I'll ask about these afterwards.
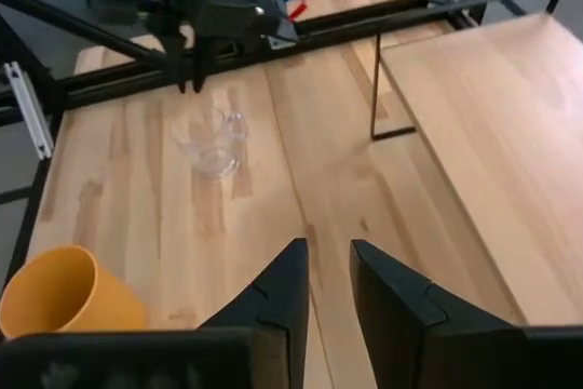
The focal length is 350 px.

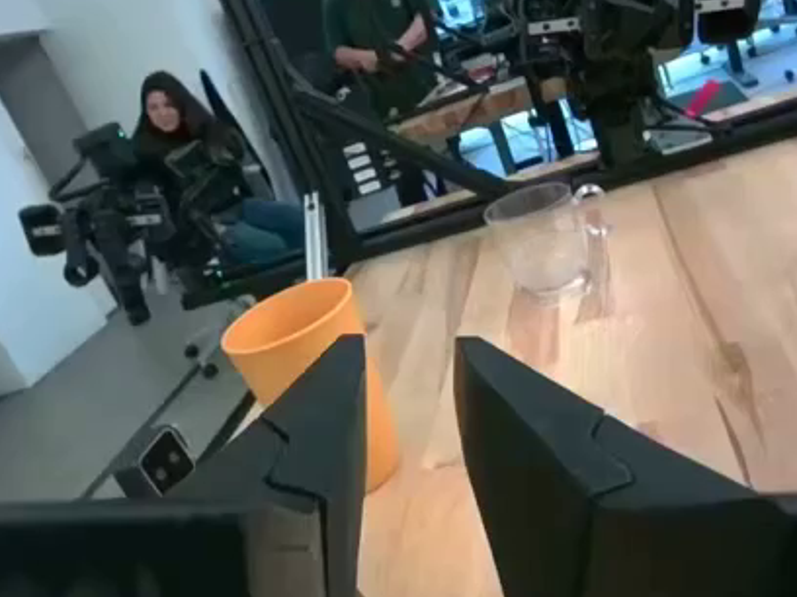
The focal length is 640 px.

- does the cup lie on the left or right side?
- Right.
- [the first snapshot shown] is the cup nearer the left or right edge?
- Left.
